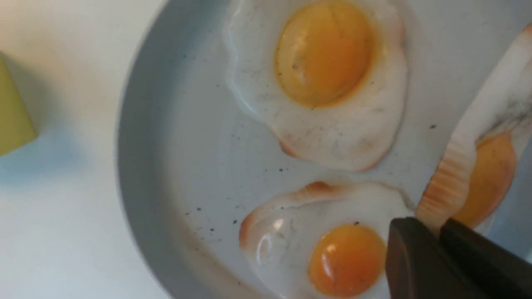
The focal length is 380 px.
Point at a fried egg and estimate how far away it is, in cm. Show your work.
Location: (316, 76)
Edge pixels: (228, 85), (406, 85)
Apparent size = 406 - 228 = 178 px
Actual size ≈ 7.6 cm
Distance from the camera = focal length · actual size / apparent size = 380 · 7.6 / 178 = 16.2 cm
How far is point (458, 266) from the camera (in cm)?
8.7
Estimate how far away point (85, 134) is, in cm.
15.6
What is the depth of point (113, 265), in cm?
17.2
